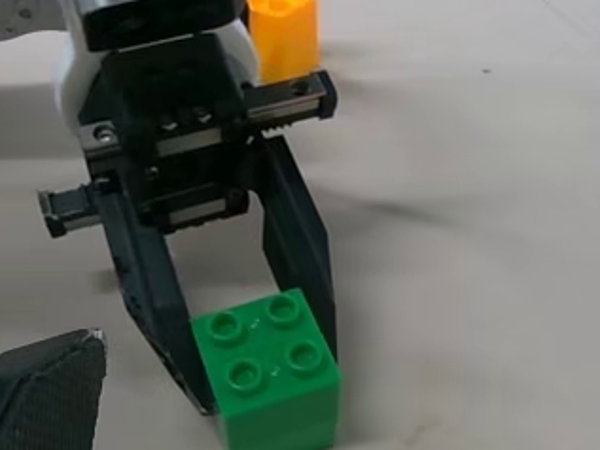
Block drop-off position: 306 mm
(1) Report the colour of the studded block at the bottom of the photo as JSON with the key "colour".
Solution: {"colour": "green"}
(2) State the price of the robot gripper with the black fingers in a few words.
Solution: Can't tell from the photo.
(3) For this image, determine the depth of the spot at pixel (89, 205).
Solution: Estimated at 9.1 inches.
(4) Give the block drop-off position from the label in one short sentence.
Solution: The block drop-off position is 306 mm.
(5) What's the distance from my viewpoint to the spot at pixel (235, 16)?
Solution: It's roughly 7.8 inches from the lens.
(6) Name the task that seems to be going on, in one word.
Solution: Grasping
(7) Compare the depth of the spot at pixel (248, 275) and the yellow-orange cube at (281, 23); which is closer to the camera?
Solution: Should be the spot at pixel (248, 275).
